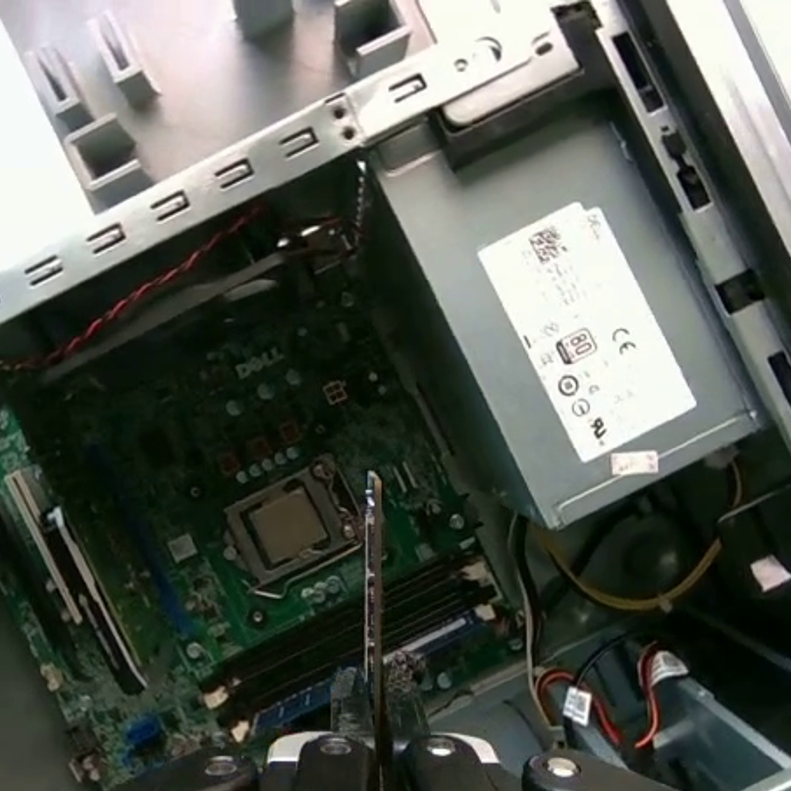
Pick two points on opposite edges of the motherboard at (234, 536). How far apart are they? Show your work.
Physical span ≈ 24.3 cm
Edges: (20, 624), (438, 454)
Span in the image = √((438 − 20)² + (624 − 454)²) = 451 px
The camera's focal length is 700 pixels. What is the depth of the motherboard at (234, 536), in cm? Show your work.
Distance = focal length × physical span / span in the image = 700 × 24.3 / 451 = 37.7 cm
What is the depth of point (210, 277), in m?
0.228
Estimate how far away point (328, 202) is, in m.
0.282
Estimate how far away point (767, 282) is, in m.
0.214
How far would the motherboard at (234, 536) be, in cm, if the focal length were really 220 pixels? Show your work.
Distance = focal length × physical span / span in the image = 220 × 24.3 / 451 = 11.9 cm
